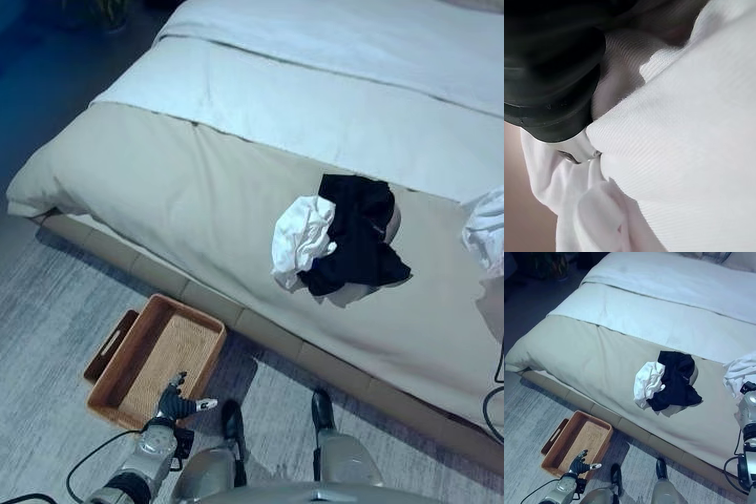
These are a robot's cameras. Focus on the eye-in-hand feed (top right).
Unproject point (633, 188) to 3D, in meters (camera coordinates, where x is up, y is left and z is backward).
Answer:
(-0.024, -0.001, -0.071)

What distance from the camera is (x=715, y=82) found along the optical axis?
60 mm

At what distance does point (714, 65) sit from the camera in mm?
59

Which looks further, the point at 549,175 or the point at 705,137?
the point at 549,175

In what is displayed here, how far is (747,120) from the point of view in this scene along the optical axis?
6.0 centimetres

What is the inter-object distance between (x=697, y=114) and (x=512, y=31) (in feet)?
0.203

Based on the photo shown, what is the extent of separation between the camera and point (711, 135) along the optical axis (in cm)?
6.6

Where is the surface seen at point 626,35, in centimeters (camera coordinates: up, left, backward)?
(3.5, 0.1, -7.5)

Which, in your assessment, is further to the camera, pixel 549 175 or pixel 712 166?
pixel 549 175

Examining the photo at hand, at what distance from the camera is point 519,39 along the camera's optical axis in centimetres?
5.6

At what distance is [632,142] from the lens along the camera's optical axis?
0.066 meters

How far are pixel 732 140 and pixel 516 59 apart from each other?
0.246 ft

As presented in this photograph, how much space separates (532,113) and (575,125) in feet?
0.059

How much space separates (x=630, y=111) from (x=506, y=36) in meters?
0.043

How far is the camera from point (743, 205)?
68 mm

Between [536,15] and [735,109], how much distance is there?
0.065 metres

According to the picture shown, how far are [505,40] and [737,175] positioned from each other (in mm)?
84

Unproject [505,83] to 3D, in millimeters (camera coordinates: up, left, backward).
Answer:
(15, 45, -67)

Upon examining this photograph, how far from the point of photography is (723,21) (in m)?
0.061

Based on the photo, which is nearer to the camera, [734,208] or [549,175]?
[734,208]

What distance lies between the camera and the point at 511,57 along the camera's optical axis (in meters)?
0.060
